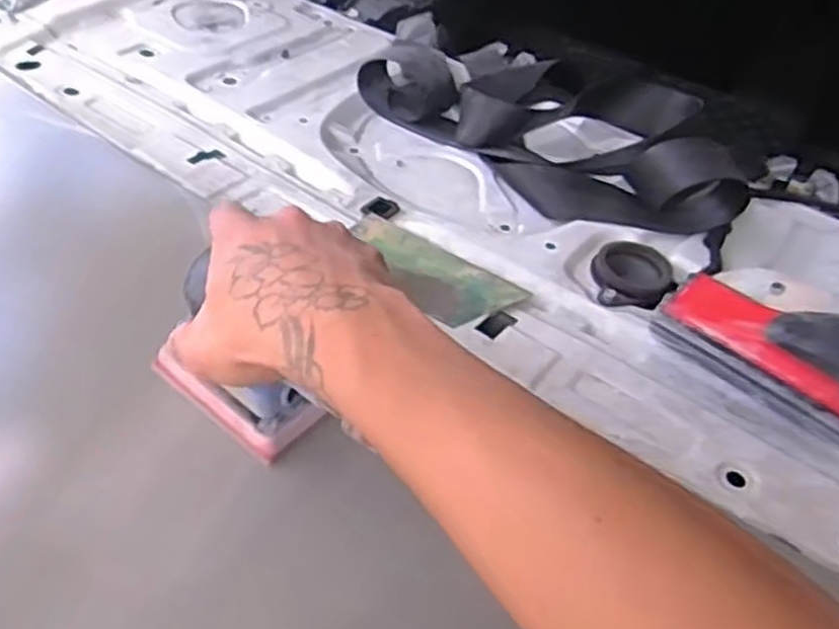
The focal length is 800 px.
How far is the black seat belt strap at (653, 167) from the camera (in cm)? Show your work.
Endpoints: (364, 100), (747, 181)
Real size ~ 36.1 cm
Size in the image = sqrt((747 - 364)**2 + (181 - 100)**2) = 391 px
Distance from the camera = focal length * real size / size in the image = 800 * 36.1 / 391 = 73.9 cm
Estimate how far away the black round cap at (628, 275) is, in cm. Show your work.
Endpoints: (590, 273), (673, 273)
Real size ~ 6.2 cm
Size in the image = 673 - 590 = 83 px
Distance from the camera = focal length * real size / size in the image = 800 * 6.2 / 83 = 59.8 cm
